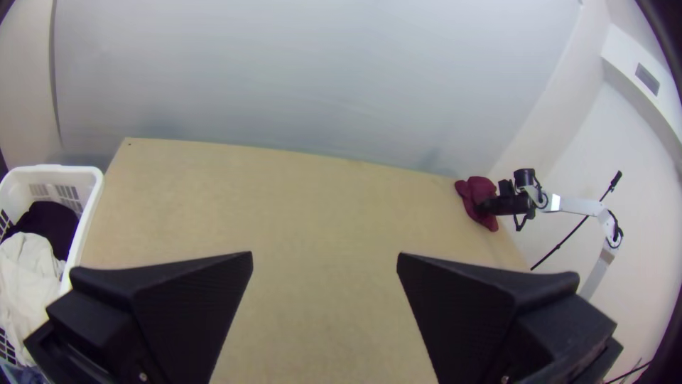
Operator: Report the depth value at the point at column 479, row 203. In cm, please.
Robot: Estimated at 68.2 cm.
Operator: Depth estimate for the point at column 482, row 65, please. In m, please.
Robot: I'd estimate 0.635 m.
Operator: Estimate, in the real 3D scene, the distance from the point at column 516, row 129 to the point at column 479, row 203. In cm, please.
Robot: Roughly 61.9 cm in a straight line.
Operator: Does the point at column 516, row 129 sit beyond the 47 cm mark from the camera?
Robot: yes
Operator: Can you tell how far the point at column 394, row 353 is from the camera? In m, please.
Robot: Roughly 0.316 m from the viewpoint.
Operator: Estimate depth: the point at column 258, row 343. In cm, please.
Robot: 26.9 cm from the camera.
